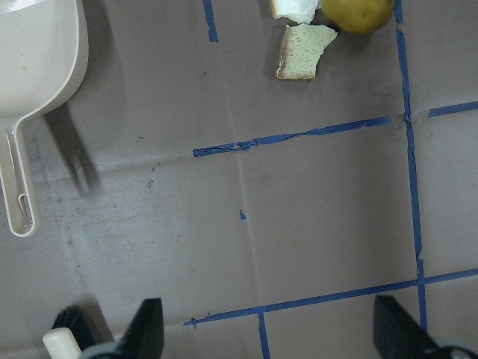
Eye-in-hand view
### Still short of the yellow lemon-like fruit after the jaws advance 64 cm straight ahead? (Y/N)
N

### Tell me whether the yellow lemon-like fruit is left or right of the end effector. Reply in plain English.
I'd say right.

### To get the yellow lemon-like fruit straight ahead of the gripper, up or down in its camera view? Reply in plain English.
Up, as the camera sees it.

